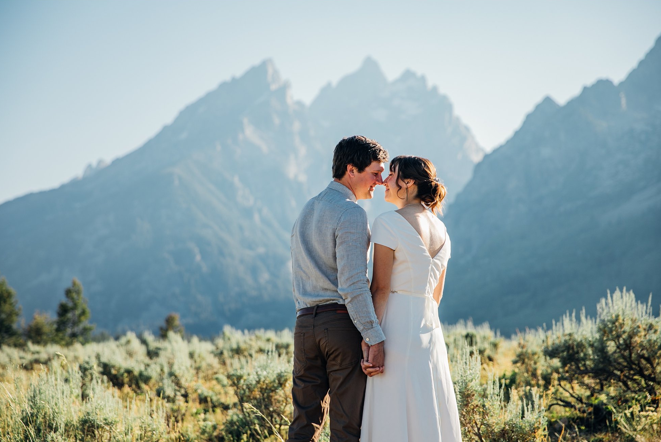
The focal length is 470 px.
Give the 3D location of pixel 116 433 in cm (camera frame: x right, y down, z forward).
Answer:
(-213, 211, 469)

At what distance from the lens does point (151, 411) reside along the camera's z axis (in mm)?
6149

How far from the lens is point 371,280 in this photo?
11.2 feet

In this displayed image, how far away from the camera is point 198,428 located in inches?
221

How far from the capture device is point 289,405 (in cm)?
577

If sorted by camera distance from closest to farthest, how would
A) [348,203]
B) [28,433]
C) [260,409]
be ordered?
[348,203]
[28,433]
[260,409]

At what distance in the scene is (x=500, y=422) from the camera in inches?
174

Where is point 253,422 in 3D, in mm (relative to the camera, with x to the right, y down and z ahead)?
(-885, 2320, 5437)

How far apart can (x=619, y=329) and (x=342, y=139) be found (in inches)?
175

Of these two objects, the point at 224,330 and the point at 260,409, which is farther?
the point at 224,330

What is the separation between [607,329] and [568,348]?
2.19 ft

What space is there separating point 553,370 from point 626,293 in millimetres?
1438

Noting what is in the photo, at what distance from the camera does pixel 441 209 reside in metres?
3.57

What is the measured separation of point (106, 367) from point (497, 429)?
6871mm

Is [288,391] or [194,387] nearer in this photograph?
[288,391]

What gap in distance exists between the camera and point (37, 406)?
15.7ft

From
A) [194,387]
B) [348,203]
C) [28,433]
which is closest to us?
[348,203]

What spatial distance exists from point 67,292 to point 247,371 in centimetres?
2538

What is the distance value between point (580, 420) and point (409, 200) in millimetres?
3750

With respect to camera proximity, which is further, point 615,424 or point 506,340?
point 506,340

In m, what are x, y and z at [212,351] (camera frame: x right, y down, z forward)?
(-2.89, 3.19, 11.53)

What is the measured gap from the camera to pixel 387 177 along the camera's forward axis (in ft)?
11.7

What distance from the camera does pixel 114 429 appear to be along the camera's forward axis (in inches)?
185
